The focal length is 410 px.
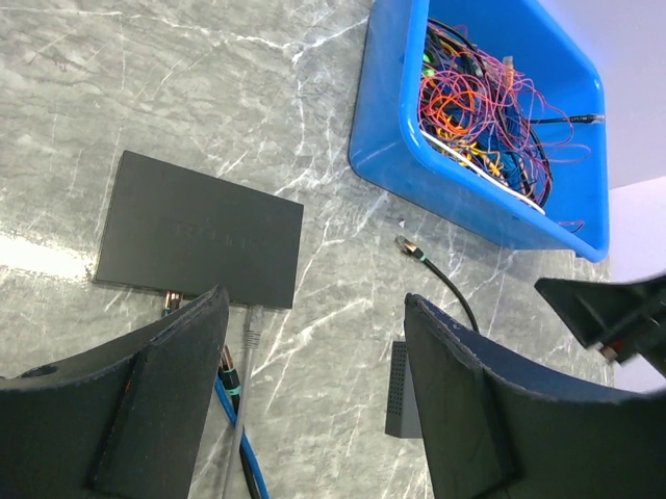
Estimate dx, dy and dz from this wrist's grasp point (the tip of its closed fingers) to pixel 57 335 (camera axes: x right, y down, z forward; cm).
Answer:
(-18.7, 4.1, 13.4)

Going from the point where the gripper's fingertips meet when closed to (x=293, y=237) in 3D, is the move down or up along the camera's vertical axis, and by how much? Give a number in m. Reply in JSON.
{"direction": "up", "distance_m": 0.031}

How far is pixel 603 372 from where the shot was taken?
29.92 inches

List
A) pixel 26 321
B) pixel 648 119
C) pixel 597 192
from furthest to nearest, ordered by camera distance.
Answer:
pixel 648 119
pixel 597 192
pixel 26 321

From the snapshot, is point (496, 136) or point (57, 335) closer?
point (57, 335)

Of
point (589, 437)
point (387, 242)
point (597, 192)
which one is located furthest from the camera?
point (597, 192)

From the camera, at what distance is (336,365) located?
1.364 feet

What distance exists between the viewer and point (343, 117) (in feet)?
1.534

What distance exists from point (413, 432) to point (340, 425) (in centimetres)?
8.5

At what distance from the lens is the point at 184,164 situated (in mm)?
353

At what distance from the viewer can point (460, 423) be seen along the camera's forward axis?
8.6cm

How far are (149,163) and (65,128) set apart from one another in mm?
66

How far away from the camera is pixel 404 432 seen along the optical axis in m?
0.429

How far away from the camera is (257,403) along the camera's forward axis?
362mm

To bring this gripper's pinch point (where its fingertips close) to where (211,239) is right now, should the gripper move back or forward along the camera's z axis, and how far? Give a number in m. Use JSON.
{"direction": "forward", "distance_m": 0.182}

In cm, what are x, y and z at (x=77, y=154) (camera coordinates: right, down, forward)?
(-19.3, -7.4, 30.6)

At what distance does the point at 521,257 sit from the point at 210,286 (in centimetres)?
51.3

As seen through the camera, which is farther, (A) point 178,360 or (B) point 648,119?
(B) point 648,119

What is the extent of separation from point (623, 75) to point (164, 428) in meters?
0.756

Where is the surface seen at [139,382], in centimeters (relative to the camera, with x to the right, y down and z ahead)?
(-3.9, 2.7, 8.3)

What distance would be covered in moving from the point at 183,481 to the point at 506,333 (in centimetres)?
57.1

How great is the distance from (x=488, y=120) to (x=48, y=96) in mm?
440

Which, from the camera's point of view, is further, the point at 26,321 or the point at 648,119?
the point at 648,119

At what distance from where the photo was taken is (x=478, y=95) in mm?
489

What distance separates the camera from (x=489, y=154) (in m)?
0.501

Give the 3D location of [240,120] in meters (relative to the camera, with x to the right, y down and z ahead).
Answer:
(-0.087, -0.127, 0.390)

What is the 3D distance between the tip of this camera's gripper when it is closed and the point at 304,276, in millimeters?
260
